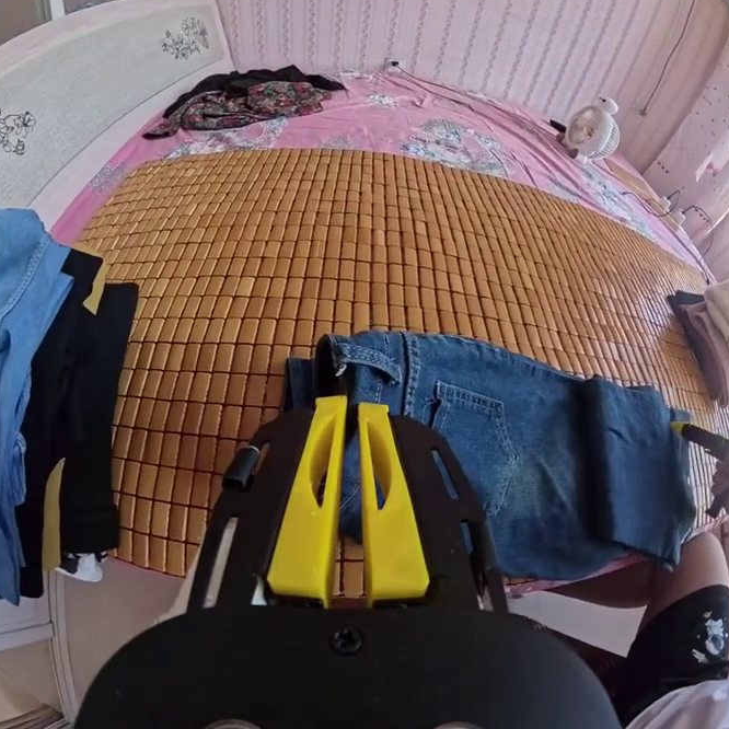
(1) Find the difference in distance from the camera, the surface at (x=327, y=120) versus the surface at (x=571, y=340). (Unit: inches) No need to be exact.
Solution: 12 in
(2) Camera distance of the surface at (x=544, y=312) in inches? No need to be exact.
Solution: 18 in
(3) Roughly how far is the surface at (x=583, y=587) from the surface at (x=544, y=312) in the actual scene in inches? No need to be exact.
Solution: 25 in
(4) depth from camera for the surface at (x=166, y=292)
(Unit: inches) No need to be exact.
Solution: 16 in
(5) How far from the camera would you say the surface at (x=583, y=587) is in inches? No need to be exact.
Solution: 19 in
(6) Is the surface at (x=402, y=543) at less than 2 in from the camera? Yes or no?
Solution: No
